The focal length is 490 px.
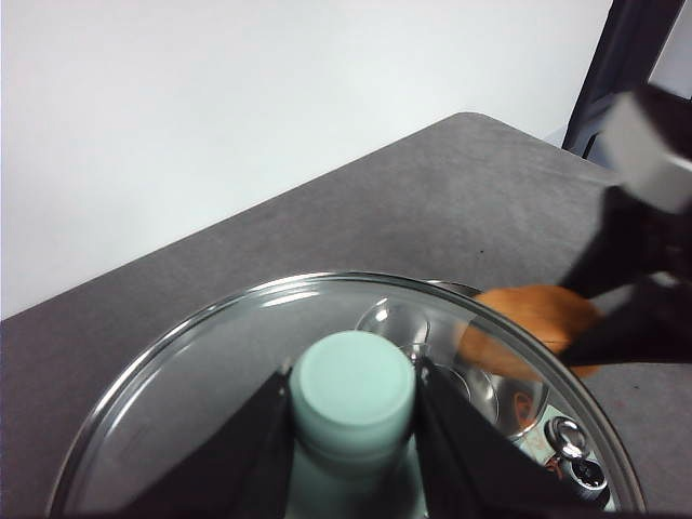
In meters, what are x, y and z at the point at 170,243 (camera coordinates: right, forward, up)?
(-0.249, 0.668, 0.022)

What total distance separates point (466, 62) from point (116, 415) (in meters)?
0.937

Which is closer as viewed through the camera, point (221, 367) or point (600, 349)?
point (221, 367)

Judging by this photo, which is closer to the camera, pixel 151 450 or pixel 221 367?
pixel 151 450

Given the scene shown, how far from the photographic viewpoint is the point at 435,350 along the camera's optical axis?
0.555 feet

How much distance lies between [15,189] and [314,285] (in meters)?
0.454

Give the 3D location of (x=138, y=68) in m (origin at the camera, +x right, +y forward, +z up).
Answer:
(-0.225, 0.518, 0.201)

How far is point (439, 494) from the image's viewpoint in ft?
0.319

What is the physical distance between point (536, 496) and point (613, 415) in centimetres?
53.1

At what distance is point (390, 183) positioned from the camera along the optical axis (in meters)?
0.810

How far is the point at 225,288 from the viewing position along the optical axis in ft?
2.005

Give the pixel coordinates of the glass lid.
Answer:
[205,400]

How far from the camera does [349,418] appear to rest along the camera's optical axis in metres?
0.101

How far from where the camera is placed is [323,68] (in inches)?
27.47

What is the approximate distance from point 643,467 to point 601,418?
1.381 feet

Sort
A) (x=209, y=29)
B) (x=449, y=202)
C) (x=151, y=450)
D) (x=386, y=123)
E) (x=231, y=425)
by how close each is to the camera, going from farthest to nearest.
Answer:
1. (x=386, y=123)
2. (x=449, y=202)
3. (x=209, y=29)
4. (x=151, y=450)
5. (x=231, y=425)

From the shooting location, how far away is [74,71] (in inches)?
18.73

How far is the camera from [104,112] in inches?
20.34
